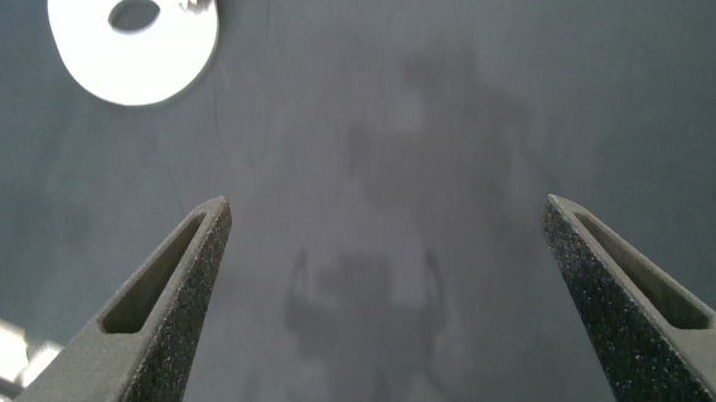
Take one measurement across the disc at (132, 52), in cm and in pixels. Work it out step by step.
Real span ≈ 12.5 cm
Opposite edges: (59, 52), (211, 52)
Span in the image = 211 - 59 = 152 px
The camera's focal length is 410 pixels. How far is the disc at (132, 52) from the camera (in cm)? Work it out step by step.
Depth = focal length · real span / span in the image = 410 · 12.5 / 152 = 33.7 cm
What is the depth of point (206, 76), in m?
0.34
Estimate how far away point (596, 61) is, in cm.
33.4
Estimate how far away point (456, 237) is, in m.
0.33
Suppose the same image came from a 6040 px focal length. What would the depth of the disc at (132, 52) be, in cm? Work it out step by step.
Depth = focal length · real span / span in the image = 6040 · 12.5 / 152 = 496.7 cm
